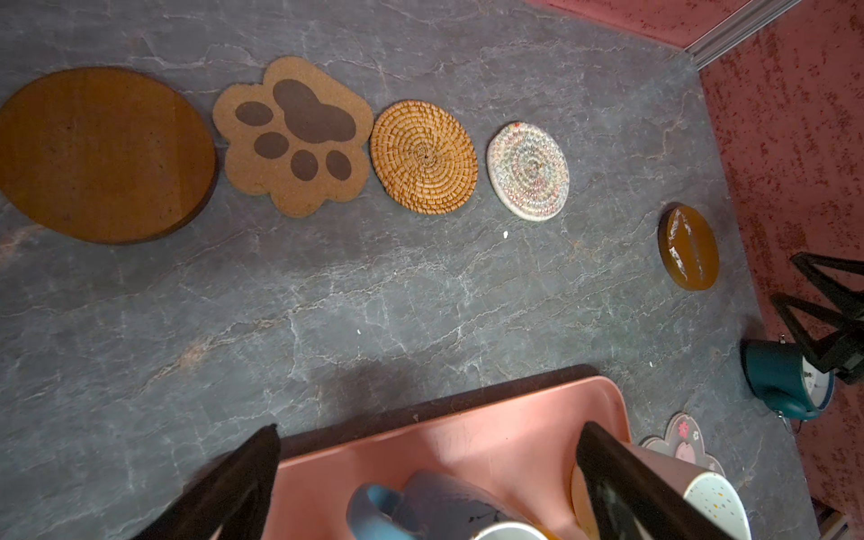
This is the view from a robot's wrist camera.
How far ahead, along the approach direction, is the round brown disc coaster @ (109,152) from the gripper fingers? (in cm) The approach-axis offset between the TCP and the round brown disc coaster @ (109,152) is 14.4 cm.
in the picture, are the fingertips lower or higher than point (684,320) In the picture, the fingertips appear lower than point (684,320).
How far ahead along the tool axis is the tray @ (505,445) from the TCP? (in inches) To be level with the tray @ (505,445), the gripper must still advance 4.4 in.
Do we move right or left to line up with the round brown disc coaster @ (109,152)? The round brown disc coaster @ (109,152) lies to the gripper's left.
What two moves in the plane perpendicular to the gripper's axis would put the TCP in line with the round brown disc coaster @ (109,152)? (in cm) The in-plane displacement from the gripper axis to the round brown disc coaster @ (109,152) amounts to 20.0 cm left and 6.2 cm up.
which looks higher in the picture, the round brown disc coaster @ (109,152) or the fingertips In the picture, the round brown disc coaster @ (109,152) appears higher than the fingertips.
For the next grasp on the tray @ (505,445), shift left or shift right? Relative to the gripper, the tray @ (505,445) is on the right.
